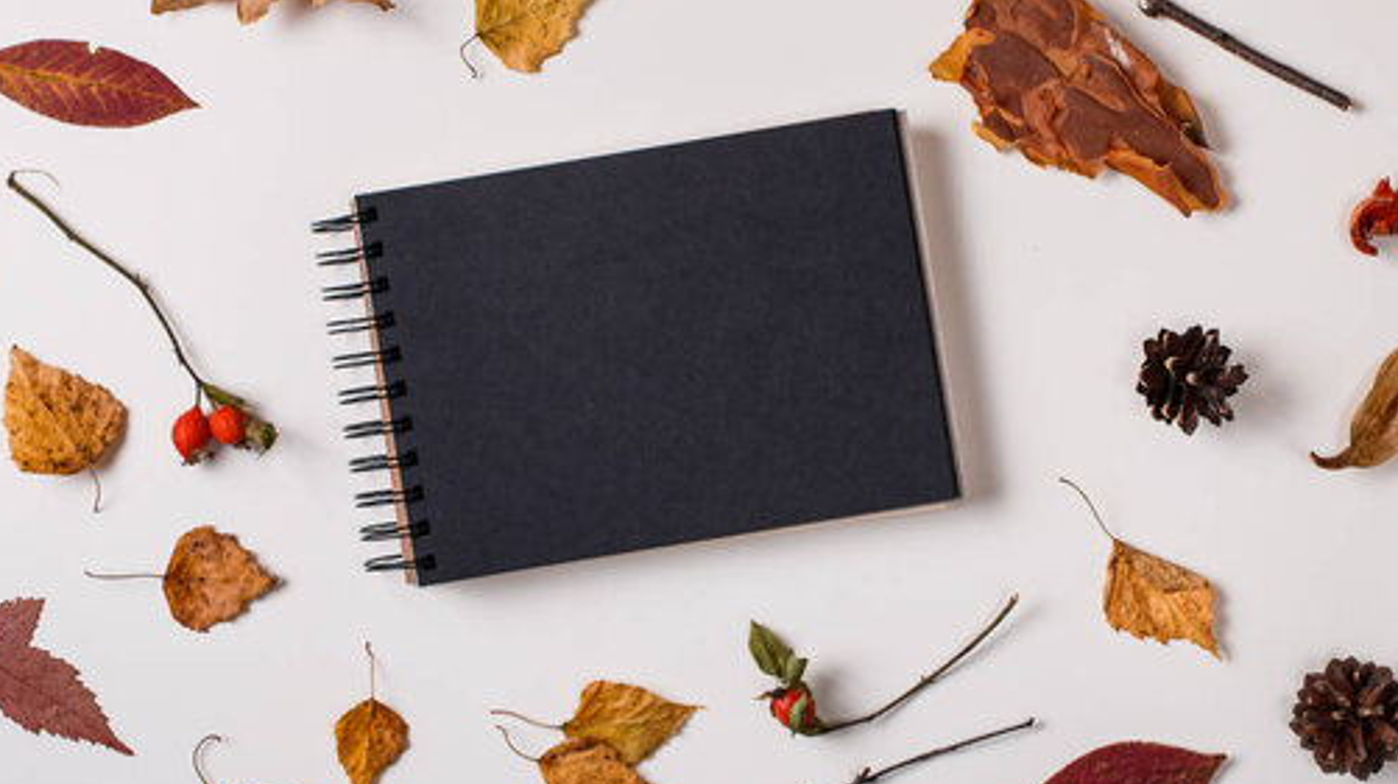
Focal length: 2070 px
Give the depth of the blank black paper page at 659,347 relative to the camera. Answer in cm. Approximately 77.8 cm
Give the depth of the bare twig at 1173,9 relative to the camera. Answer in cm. Approximately 77.3 cm
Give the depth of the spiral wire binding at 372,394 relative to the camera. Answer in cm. Approximately 78.9 cm
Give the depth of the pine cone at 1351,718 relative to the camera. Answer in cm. Approximately 76.1 cm
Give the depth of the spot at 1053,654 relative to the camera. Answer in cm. Approximately 78.8 cm
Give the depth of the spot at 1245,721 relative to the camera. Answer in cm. Approximately 78.7 cm
